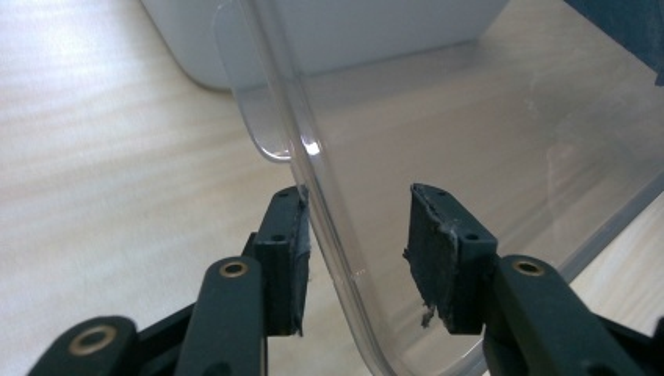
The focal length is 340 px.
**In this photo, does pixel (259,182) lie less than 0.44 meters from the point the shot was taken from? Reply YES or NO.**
YES.

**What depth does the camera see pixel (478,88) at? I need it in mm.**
That's 264 millimeters.

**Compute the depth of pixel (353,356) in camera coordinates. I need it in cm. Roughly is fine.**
15 centimeters, roughly.

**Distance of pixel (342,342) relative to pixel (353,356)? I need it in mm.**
I get 8 millimeters.

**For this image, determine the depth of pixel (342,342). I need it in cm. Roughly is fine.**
Maybe 15 centimeters.

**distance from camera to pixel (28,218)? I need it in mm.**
Roughly 140 millimeters from the viewpoint.

